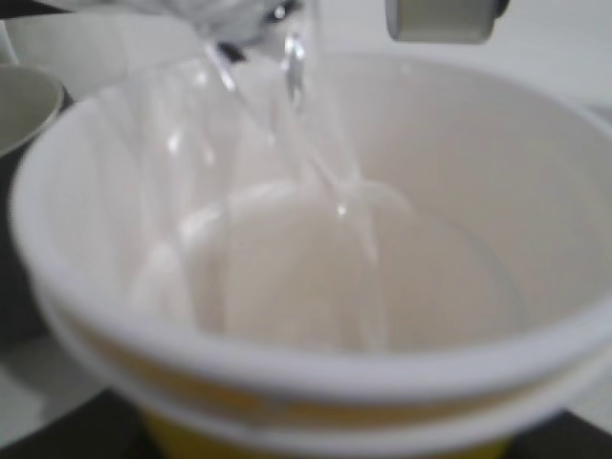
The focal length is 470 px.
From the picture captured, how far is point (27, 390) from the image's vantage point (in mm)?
176

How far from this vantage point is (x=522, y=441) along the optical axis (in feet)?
0.214

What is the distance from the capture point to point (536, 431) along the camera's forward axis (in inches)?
2.68

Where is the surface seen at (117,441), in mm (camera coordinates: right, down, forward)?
(-26, 31, 64)

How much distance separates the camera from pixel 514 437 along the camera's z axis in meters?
0.068

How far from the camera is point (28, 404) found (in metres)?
0.172

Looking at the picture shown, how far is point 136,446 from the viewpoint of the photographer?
63mm

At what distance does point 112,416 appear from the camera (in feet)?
0.236

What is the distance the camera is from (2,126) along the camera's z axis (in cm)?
20.2

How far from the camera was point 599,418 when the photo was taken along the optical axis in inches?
6.23
